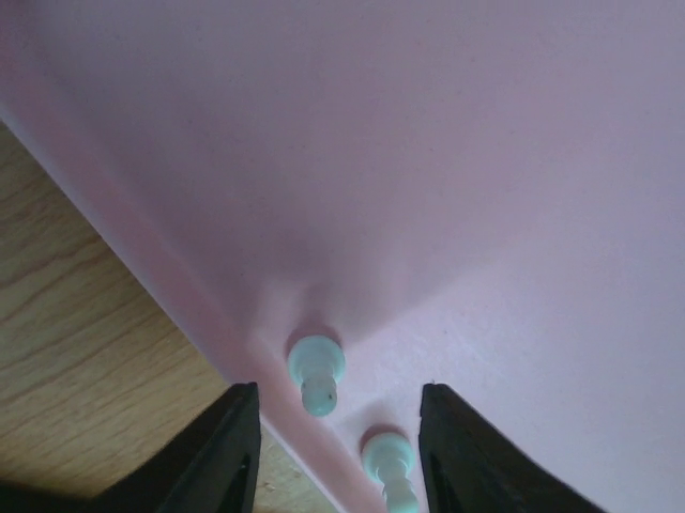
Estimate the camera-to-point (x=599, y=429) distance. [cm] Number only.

13

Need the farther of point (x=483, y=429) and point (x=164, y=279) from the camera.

point (x=164, y=279)

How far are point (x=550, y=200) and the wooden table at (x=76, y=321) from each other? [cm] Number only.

13

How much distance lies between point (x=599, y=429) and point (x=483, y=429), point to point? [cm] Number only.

9

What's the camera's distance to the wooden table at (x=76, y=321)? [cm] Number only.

11

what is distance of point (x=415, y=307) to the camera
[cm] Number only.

12

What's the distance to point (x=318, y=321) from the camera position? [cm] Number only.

12

